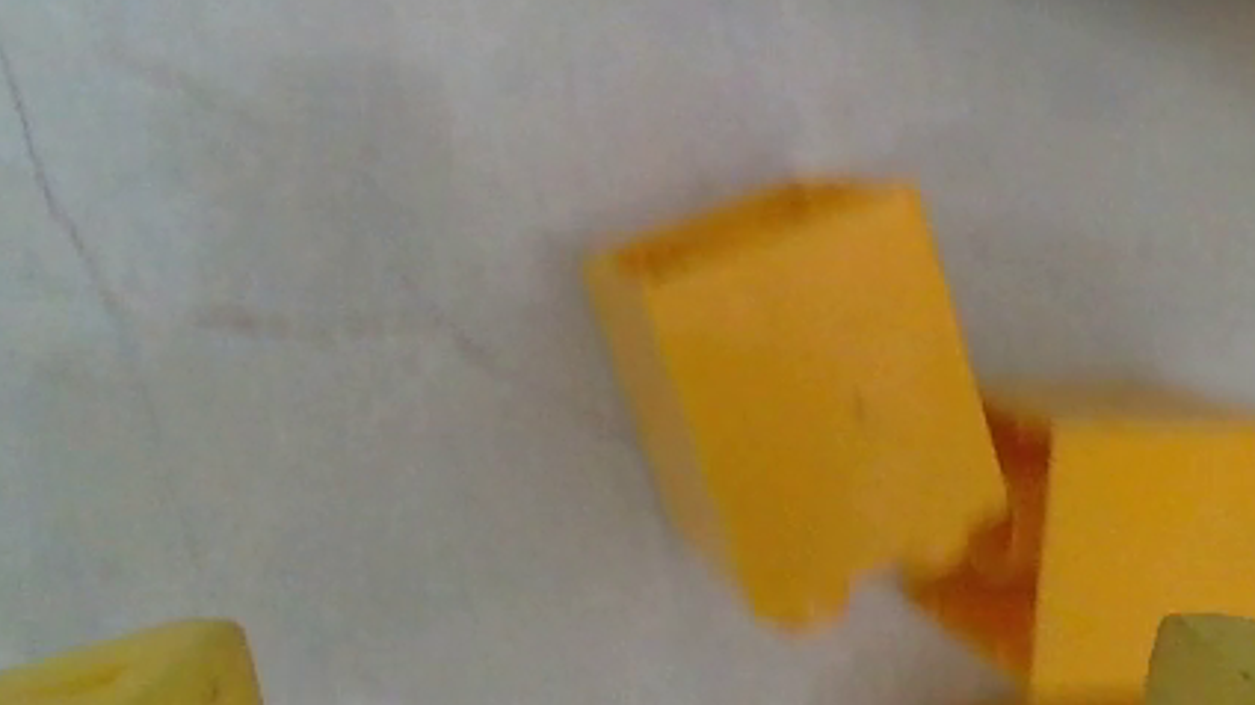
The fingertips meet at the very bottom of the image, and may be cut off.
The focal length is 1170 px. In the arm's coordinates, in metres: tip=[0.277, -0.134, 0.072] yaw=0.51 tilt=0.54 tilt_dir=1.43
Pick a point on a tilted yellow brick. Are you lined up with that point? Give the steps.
Tilted yellow brick: at (797, 386)
Spot straight below the gripper: (547, 510)
Gap right in the image ≈ 0.019 m
Gap up in the image ≈ 0.019 m
Image right, in the arm's axes = (cos(yaw), sin(yaw)) = (cos(0.51), sin(0.51)) = (0.873, 0.488)
Image up, in the arm's axes = (-sin(yaw), cos(yaw)) = (-0.488, 0.873)
Move = gap right * image right + gap up * image up = 0.019 * (0.873, 0.488) + 0.019 * (-0.488, 0.873) = (0.007, 0.026) m
Target = tip + move = (0.277, -0.134) + (0.007, 0.026) = (0.284, -0.108) m
Distance to move = sqrt(0.007^2 + 0.026^2) = 0.027 m
Lined up (within 0.02 m)? 0.027 >= 0.02, so no
